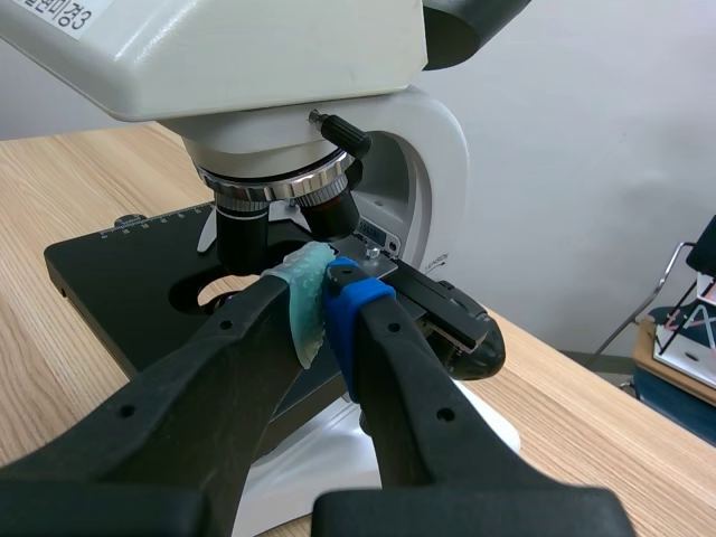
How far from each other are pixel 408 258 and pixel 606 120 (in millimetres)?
1101

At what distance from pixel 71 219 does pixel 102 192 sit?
0.07 meters

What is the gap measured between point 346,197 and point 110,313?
0.11 m

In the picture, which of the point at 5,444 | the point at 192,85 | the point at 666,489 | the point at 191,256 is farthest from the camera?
the point at 666,489

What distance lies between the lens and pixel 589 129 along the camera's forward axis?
113.4 centimetres

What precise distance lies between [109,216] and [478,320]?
1.678ft

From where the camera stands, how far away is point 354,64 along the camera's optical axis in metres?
0.14

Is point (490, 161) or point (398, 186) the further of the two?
point (490, 161)

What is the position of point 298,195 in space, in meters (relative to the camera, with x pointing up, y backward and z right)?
(0.027, -0.164, -0.025)

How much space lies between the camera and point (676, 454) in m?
0.40

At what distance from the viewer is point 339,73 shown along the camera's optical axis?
0.449 feet

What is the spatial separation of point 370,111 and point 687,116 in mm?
1229

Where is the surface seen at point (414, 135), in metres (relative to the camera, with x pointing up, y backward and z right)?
(0.057, -0.191, 0.022)

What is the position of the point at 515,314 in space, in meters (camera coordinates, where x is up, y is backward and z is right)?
(-0.168, -1.503, 0.515)

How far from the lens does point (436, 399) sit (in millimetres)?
69

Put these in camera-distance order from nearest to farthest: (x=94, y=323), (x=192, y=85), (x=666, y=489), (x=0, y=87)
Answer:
(x=192, y=85) → (x=94, y=323) → (x=666, y=489) → (x=0, y=87)

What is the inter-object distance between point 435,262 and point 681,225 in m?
1.23

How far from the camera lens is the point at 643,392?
92.4cm

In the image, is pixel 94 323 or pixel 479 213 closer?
pixel 94 323

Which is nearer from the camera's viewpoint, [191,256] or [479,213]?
[191,256]

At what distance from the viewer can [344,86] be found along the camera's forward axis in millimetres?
141

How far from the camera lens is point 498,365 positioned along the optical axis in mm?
268

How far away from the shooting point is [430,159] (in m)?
0.21
